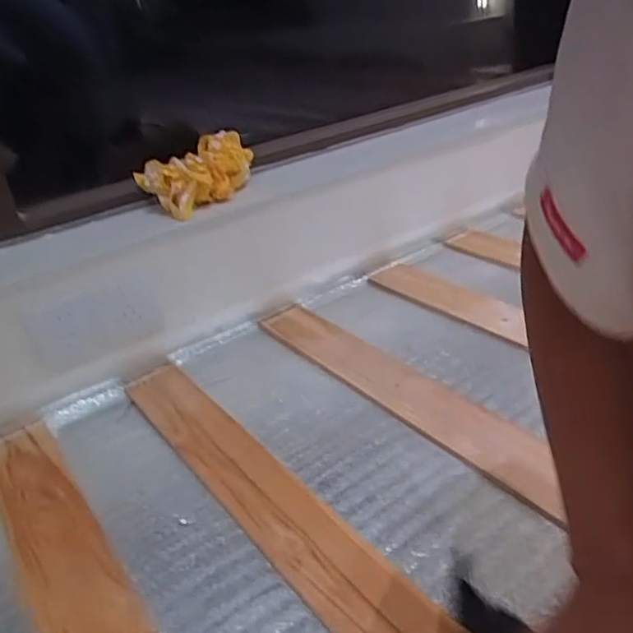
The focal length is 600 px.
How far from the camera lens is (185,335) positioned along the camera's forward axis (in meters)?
0.896

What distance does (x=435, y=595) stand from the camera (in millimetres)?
515

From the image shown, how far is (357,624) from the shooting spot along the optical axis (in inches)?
19.74

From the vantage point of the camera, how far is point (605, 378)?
0.417 m

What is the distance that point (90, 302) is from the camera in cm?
78.5

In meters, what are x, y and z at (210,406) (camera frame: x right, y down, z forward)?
(-0.138, 0.116, 0.782)

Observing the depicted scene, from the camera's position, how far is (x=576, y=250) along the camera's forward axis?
12.23 inches

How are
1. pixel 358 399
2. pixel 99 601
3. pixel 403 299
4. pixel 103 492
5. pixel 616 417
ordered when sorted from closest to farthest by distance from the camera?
pixel 616 417 < pixel 99 601 < pixel 103 492 < pixel 358 399 < pixel 403 299

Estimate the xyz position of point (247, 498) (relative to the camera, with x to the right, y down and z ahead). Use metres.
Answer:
(-0.073, 0.193, 0.640)

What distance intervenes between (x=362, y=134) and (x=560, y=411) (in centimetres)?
80.5

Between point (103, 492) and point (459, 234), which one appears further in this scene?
point (459, 234)

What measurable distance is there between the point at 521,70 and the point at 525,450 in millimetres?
1024

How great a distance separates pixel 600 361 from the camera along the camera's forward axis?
0.417 meters

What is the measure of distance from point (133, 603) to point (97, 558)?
2.93 inches

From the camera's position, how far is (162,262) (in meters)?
0.851

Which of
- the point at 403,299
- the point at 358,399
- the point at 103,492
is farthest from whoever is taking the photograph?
the point at 403,299

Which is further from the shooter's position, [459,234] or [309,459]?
[459,234]

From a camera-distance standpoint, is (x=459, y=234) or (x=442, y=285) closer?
(x=442, y=285)

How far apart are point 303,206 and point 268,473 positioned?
450 millimetres

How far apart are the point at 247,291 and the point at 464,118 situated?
22.82 inches

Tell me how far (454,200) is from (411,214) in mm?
96

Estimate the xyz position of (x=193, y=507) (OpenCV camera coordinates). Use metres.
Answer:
(-0.129, 0.201, 0.637)

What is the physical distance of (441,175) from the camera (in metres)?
1.119
